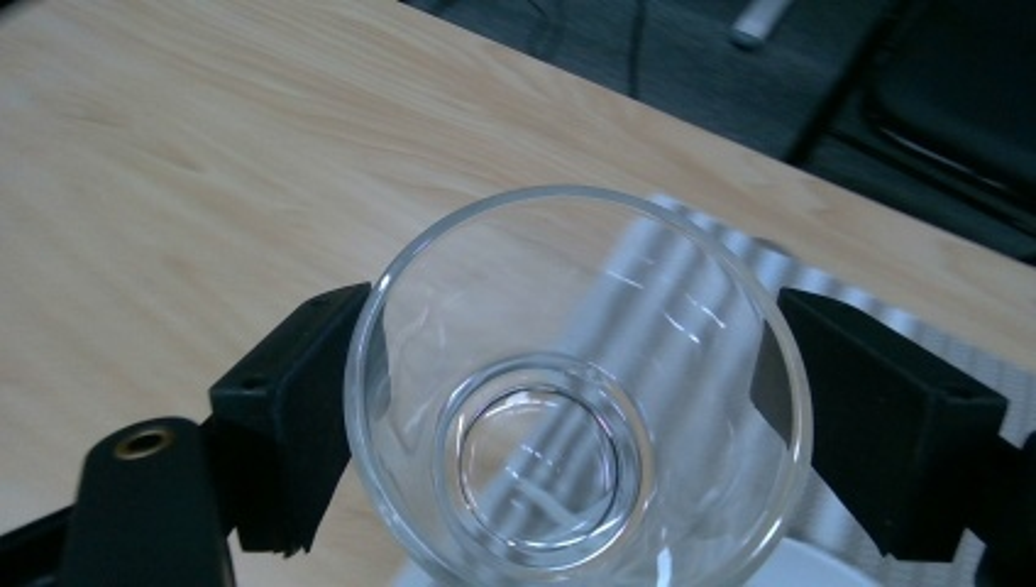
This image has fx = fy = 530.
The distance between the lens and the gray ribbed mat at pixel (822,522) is 23.0 cm.
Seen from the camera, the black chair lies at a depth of 59.0 cm.
